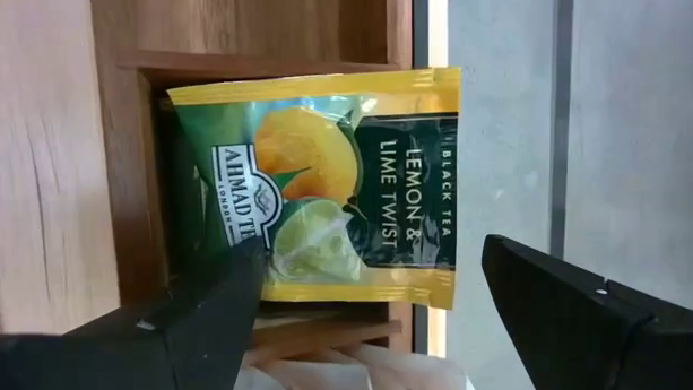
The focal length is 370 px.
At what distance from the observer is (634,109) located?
1.400 meters

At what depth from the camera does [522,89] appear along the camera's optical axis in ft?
3.934

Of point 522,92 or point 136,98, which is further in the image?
point 522,92

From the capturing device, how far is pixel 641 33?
1.365 metres

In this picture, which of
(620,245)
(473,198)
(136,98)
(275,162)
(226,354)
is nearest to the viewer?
(226,354)

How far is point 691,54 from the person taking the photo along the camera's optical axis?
4.855ft

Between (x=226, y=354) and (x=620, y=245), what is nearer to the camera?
(x=226, y=354)

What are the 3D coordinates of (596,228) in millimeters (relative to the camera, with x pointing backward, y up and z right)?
(-1400, -130, 961)

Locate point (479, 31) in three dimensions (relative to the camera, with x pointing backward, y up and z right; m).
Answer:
(-1.112, 0.498, 0.405)

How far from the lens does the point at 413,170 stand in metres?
0.102

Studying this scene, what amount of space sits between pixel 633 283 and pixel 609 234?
0.923 ft

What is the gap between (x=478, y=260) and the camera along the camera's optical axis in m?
1.211

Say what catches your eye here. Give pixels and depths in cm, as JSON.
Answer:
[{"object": "green-yellow sachet", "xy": [317, 185], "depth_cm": 10.5}]

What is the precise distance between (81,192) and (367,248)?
0.099 meters

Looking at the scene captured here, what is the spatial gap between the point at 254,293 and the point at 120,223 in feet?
0.216

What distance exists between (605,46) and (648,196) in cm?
64.4

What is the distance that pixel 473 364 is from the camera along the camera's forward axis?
1.250 m

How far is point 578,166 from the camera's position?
1330 mm
